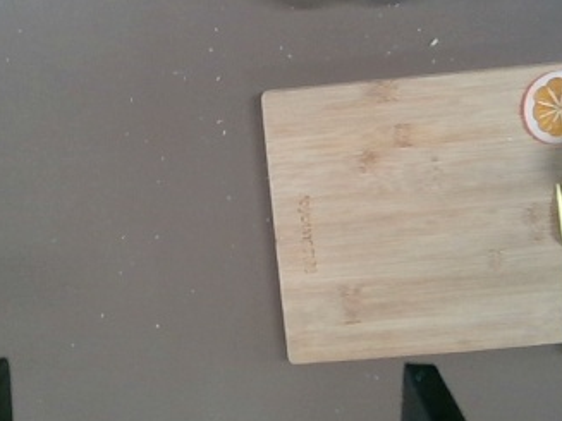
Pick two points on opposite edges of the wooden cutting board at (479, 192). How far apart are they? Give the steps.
Physical span: about 23.7 cm
Endpoints: (469, 73), (493, 348)
Span in the image = sqrt((493 - 469)^2 + (348 - 73)^2) = 276 px
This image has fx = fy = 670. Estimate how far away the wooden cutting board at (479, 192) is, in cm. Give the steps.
Distance = focal length * physical span / span in the image = 670 * 23.7 / 276 = 57.5 cm
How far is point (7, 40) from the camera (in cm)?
54.7
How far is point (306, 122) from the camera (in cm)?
53.4
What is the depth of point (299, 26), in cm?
53.5
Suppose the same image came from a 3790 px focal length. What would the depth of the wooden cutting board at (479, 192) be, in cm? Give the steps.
Distance = focal length * physical span / span in the image = 3790 * 23.7 / 276 = 325.4 cm
